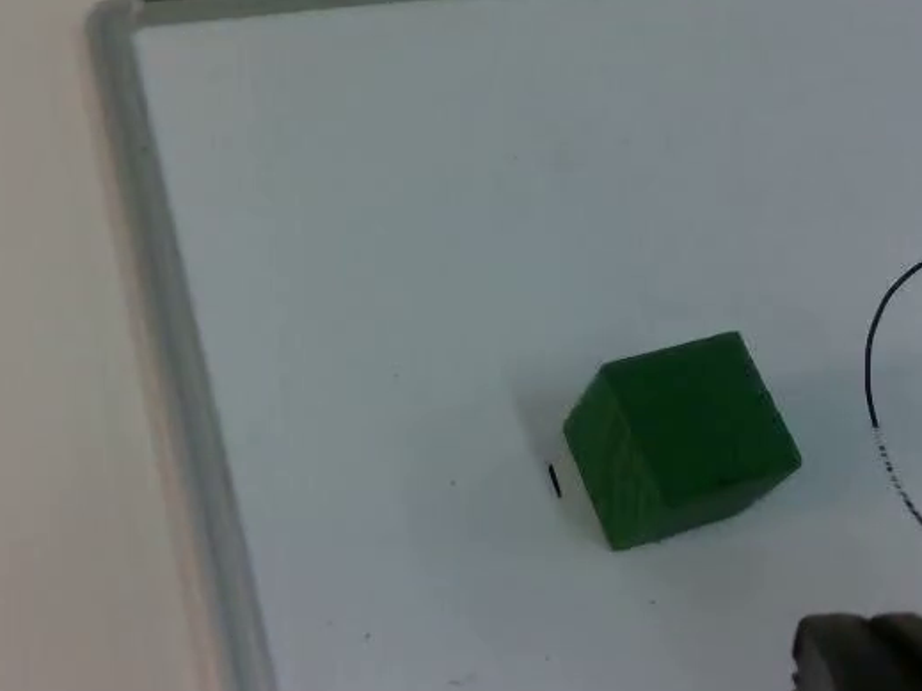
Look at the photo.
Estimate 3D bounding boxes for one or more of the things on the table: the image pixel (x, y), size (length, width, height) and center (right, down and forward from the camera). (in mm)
1. green cube: [672, 441]; [50, 48, 58]; [68, 36, 355] mm

